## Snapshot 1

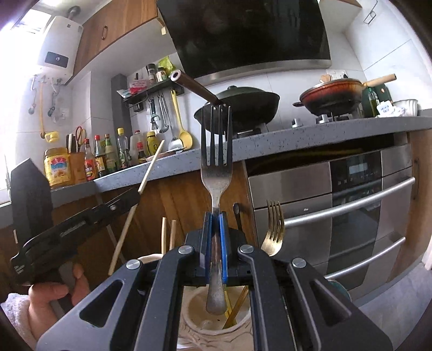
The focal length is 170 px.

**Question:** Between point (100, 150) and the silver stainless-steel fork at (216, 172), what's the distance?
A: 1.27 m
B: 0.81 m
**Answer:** B

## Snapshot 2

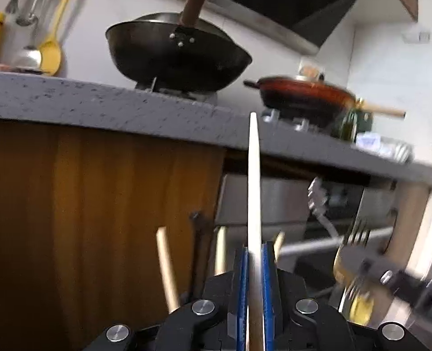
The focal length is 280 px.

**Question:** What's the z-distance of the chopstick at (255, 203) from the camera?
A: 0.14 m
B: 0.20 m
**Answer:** A

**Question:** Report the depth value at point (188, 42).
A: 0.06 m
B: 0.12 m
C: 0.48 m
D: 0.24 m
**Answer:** C

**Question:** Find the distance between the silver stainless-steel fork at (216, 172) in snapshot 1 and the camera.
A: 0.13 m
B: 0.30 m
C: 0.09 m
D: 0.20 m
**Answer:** A

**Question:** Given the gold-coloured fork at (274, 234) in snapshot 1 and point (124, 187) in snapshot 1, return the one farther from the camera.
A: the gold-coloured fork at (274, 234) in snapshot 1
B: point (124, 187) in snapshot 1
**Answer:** B

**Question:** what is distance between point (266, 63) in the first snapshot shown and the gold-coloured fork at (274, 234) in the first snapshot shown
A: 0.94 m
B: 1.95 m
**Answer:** A

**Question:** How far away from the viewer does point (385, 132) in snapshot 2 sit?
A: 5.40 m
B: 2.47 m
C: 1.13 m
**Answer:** C

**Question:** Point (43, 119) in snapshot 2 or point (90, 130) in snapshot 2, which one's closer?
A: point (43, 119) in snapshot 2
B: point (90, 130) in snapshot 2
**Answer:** A

